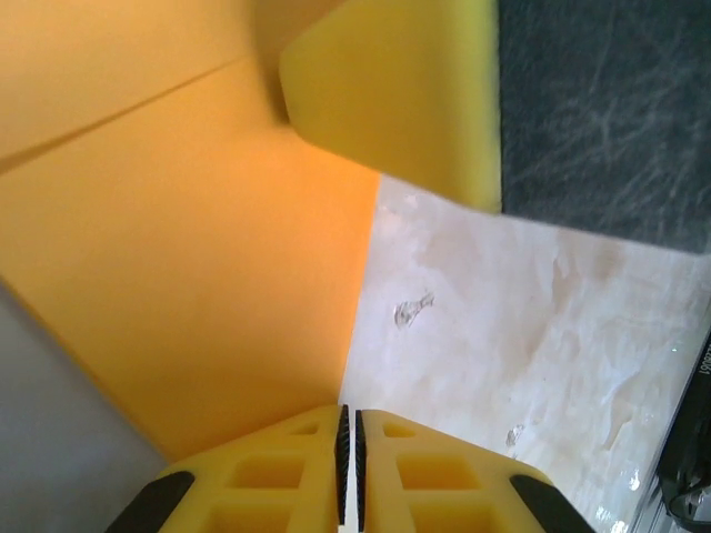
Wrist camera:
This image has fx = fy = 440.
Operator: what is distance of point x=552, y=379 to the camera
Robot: ~16.0 cm
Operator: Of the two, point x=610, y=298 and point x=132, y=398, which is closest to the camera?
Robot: point x=132, y=398
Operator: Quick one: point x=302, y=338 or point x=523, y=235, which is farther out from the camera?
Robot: point x=523, y=235
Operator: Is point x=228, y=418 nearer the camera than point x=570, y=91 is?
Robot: no
